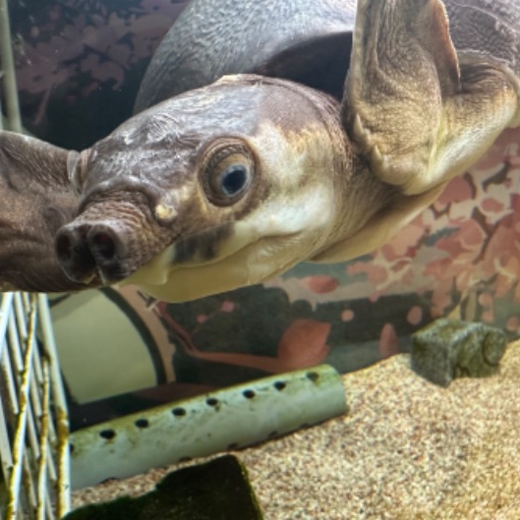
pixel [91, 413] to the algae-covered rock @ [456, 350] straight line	14 inches.
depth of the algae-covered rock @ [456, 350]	33 inches.
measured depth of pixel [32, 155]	12 inches.
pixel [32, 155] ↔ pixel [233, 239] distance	3 inches.
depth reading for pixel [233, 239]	11 inches.
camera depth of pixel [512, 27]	17 inches.
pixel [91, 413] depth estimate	27 inches.
